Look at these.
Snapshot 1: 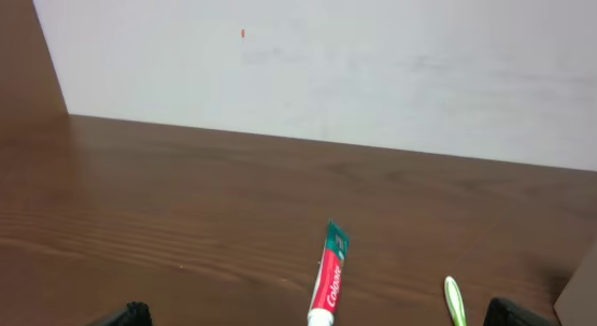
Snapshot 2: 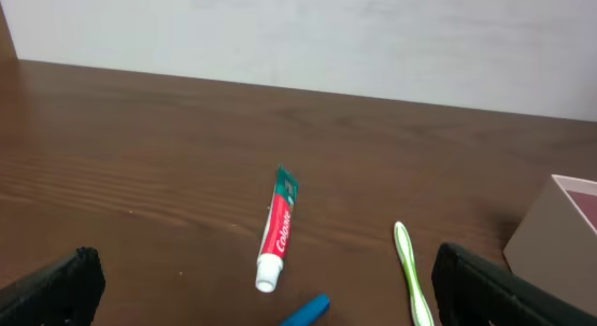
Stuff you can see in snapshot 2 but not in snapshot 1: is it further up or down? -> Down.
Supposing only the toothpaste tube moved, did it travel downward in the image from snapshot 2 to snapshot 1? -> Yes.
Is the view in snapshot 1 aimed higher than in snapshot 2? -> Yes.
